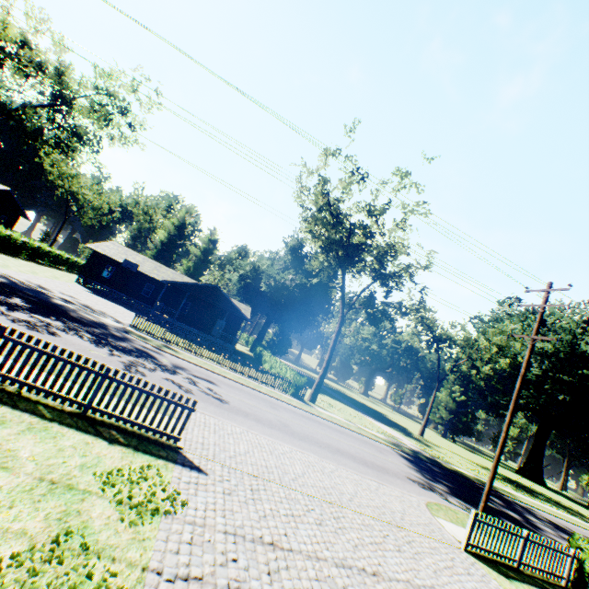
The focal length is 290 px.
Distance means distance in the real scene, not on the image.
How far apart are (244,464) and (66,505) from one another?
4.90m

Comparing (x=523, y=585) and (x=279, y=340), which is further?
(x=279, y=340)

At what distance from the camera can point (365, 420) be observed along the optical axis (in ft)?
108

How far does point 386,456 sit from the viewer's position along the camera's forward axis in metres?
19.2

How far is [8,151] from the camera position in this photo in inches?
2820

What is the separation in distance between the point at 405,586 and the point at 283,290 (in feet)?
136

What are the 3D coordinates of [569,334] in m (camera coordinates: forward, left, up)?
(53.66, -50.05, -7.29)

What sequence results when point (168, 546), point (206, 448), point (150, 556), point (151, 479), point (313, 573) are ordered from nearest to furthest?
point (150, 556)
point (168, 546)
point (313, 573)
point (151, 479)
point (206, 448)

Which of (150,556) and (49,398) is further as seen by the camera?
(49,398)

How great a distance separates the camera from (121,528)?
4.63 metres

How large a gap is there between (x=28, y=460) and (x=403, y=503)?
12.1 meters

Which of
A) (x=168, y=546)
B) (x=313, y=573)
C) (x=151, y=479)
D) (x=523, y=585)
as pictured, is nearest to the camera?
(x=168, y=546)

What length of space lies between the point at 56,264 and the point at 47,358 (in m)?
45.3

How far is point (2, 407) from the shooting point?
6.20 m

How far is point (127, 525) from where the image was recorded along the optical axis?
4727mm

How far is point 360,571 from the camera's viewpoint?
6305 mm

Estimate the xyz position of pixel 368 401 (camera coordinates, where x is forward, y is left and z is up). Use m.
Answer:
(71.75, -18.05, -26.12)

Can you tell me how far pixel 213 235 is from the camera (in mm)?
78125

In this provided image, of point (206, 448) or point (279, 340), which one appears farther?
point (279, 340)

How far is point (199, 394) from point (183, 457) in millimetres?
6175

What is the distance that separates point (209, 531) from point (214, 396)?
30.4 ft

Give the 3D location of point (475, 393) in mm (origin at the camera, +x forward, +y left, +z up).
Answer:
(69625, -42754, -23390)

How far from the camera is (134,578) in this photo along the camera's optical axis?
3.96 meters
